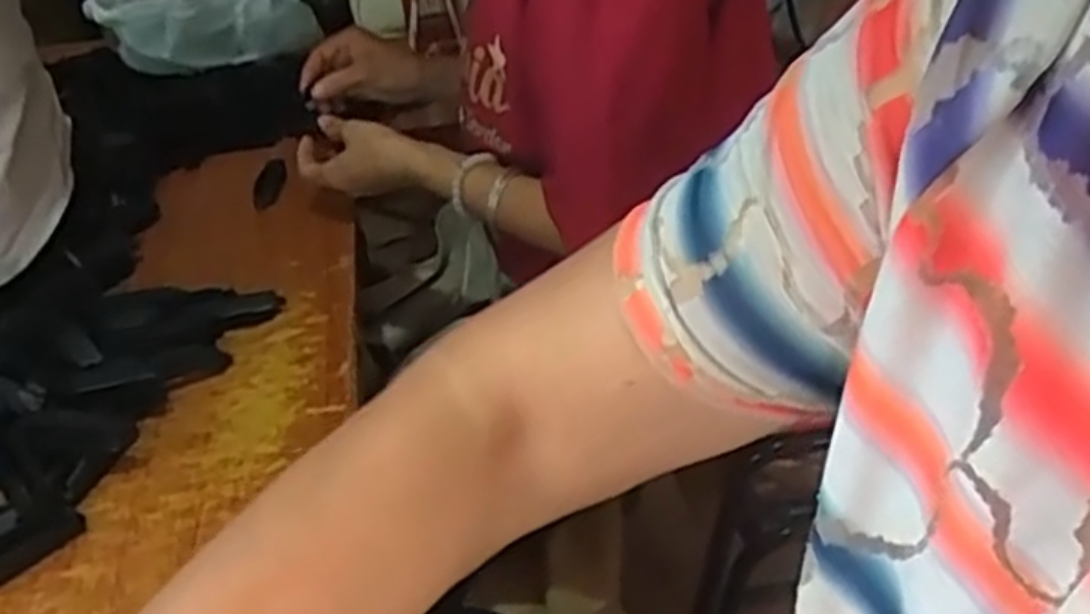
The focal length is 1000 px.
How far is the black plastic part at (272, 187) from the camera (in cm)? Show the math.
Edge pixels: (282, 158), (256, 210)
True size ≈ 5.4 cm
Size in pixels = sqrt((282 - 256)^2 + (210 - 158)^2) = 58 px
Distance = focal length * true size / size in pixels = 1000 * 5.4 / 58 = 93.1 cm
